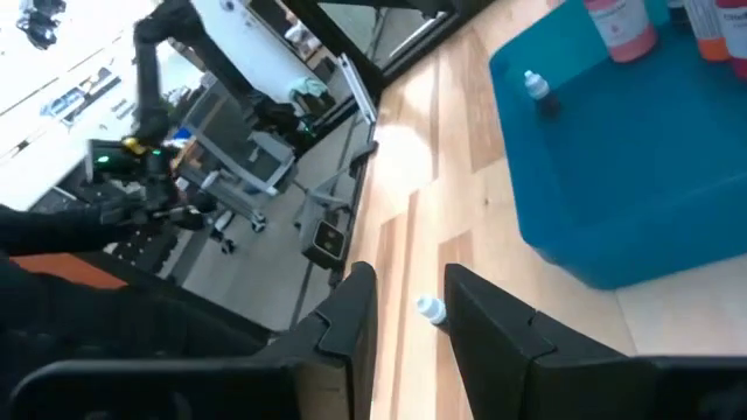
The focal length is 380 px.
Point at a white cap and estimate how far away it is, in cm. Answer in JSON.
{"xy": [538, 88], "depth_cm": 34.7}
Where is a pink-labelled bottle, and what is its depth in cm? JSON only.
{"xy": [626, 29], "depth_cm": 30.8}
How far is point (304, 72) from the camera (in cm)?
407.8
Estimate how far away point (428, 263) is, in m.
0.367
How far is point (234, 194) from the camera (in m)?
2.880
